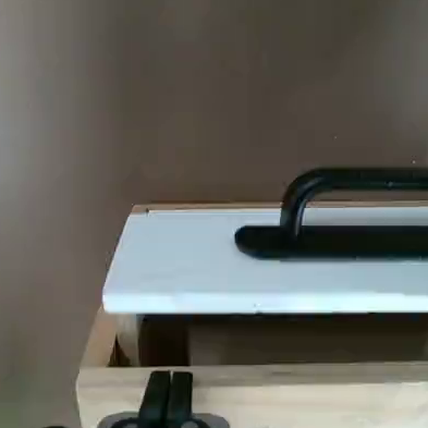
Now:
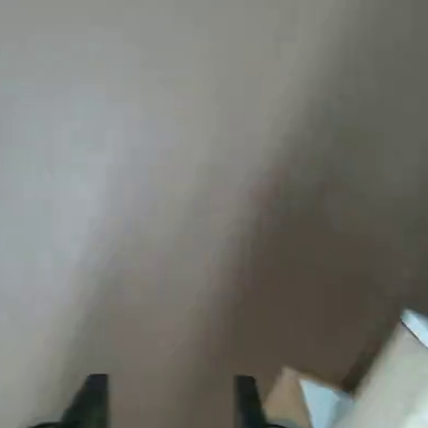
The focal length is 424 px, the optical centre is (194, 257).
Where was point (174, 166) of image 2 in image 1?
out of view
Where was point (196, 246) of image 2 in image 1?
out of view
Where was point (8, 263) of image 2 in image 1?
out of view
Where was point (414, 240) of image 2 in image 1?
out of view
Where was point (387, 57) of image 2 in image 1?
out of view
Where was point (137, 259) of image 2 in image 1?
out of view
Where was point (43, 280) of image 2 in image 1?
out of view
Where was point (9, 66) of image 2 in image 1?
out of view
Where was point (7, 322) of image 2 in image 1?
out of view
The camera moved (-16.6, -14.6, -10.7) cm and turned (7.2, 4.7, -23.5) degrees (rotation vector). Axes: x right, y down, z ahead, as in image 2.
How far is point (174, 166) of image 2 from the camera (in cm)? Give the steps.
In image 1: out of view, so can't triangulate
Depth ≈ 38.9 cm
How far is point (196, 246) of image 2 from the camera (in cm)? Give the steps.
In image 1: out of view, so can't triangulate
Depth ≈ 41.2 cm
